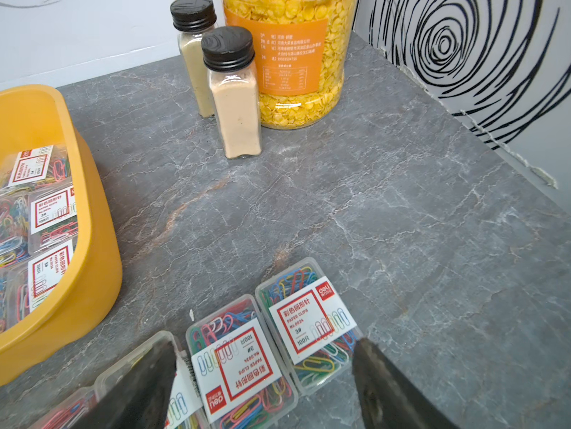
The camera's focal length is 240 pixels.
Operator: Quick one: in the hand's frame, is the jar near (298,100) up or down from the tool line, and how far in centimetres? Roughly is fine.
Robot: up 7 cm
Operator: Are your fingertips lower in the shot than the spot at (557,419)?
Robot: nope
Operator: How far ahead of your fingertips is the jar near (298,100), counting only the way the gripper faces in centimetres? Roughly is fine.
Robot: 21 cm
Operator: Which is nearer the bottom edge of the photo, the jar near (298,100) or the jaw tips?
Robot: the jaw tips
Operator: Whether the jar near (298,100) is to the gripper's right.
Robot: yep
